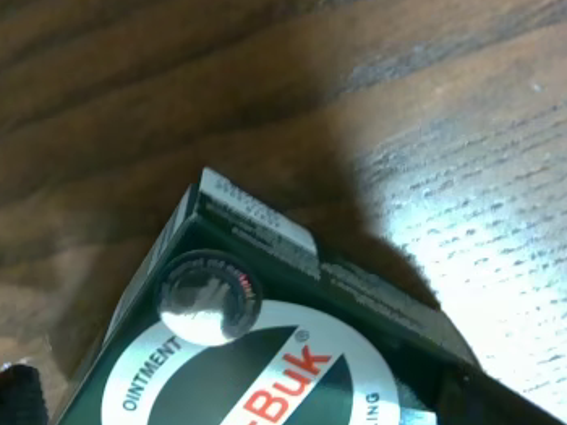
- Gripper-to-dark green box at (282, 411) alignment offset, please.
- 1.1cm right and 0.4cm down
